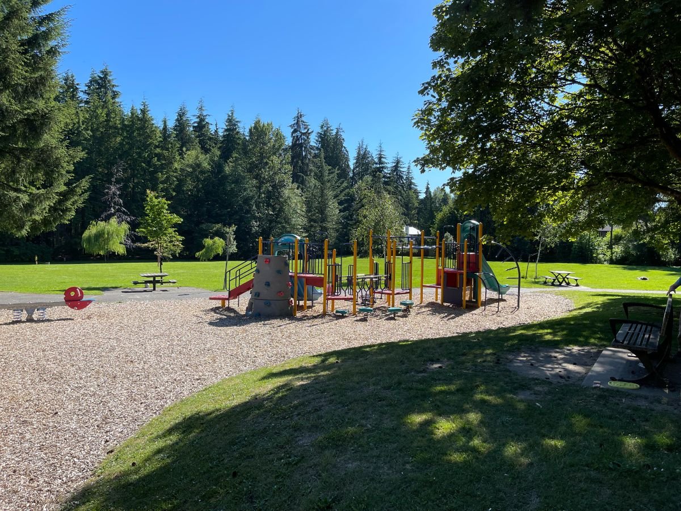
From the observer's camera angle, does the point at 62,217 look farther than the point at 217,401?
Yes

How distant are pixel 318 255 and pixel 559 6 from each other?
1181cm

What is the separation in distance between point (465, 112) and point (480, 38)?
3.98 ft

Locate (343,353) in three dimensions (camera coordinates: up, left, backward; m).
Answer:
(-1.91, -0.05, -8.95)

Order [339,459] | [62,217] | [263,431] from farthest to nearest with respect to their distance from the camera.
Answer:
[62,217] → [263,431] → [339,459]

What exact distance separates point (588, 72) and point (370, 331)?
7.59 m

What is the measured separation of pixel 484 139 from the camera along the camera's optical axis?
8812 mm

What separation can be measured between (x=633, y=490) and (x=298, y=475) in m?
2.41

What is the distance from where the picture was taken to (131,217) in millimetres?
57375

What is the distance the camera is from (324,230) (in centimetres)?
6072

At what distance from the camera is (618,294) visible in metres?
18.7

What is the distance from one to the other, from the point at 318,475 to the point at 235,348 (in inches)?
270

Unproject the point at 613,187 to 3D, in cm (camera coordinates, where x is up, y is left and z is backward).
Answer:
(149, -596, -1005)

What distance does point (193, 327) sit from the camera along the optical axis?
12.6 metres

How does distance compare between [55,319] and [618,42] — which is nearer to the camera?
[618,42]

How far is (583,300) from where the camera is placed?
16844 mm

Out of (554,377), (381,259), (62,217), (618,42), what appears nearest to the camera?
(554,377)

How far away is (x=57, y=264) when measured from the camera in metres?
41.0

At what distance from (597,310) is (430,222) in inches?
2596

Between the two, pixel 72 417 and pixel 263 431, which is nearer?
pixel 263 431

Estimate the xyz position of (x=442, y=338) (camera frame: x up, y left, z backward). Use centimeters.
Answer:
(-173, -211, -955)

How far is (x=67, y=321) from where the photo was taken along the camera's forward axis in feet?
44.0

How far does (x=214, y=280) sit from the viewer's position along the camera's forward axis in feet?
90.0
